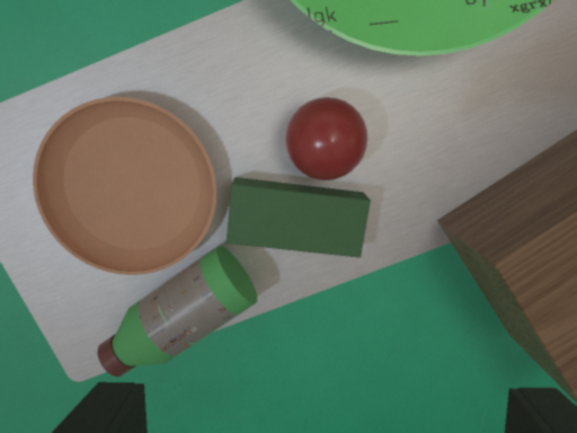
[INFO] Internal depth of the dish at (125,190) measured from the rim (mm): 17
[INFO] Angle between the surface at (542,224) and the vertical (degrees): 1
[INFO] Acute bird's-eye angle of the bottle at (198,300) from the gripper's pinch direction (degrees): 35
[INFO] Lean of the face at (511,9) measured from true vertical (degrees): 47
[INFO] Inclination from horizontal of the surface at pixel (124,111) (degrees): 47
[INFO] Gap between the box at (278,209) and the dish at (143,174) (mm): 10
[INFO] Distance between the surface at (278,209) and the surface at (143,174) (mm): 106
